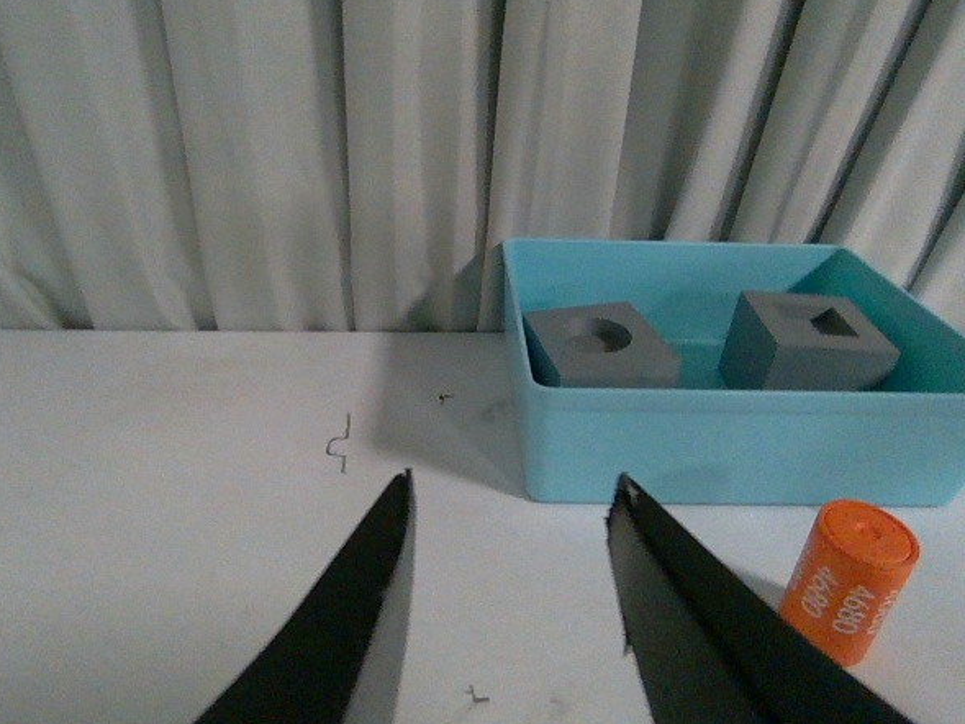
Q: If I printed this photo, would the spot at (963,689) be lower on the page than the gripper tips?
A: Yes.
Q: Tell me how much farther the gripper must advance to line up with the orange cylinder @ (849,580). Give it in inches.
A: That'd be 5.5 inches.
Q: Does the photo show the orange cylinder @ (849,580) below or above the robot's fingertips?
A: The orange cylinder @ (849,580) appears below the robot's fingertips in the photo.
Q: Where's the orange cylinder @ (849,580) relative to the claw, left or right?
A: My answer: right.
